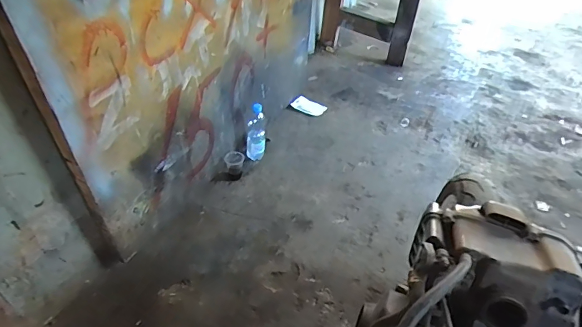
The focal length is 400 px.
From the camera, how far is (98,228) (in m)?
1.087

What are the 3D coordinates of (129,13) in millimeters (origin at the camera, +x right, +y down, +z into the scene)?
(-354, -330, 875)

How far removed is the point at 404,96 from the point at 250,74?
2.905 ft

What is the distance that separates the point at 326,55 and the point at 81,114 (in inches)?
65.66

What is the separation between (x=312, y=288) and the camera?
3.895 feet

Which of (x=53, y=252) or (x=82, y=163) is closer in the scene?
(x=82, y=163)

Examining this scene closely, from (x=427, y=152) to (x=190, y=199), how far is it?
960 millimetres

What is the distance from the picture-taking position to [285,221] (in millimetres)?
1388

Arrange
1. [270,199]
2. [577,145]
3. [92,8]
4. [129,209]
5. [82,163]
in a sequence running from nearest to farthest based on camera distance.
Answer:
[92,8], [82,163], [129,209], [270,199], [577,145]

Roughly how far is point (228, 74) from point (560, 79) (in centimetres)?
186.2

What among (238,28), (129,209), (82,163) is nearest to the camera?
(82,163)

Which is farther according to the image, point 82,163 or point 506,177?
point 506,177

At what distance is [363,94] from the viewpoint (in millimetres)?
2010

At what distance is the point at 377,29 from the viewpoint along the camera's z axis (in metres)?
2.119

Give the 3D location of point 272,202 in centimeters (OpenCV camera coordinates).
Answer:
(-6.8, 14.3, 145.2)

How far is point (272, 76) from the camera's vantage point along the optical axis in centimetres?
163.4

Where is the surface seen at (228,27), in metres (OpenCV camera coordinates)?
(-0.192, -0.421, 1.236)

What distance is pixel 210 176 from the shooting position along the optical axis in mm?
1422

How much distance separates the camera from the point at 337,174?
1.556m

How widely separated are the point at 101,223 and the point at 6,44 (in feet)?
1.659

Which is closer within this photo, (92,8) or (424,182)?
(92,8)

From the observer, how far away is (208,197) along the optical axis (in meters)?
1.425

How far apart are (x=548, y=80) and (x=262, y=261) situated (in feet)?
6.138
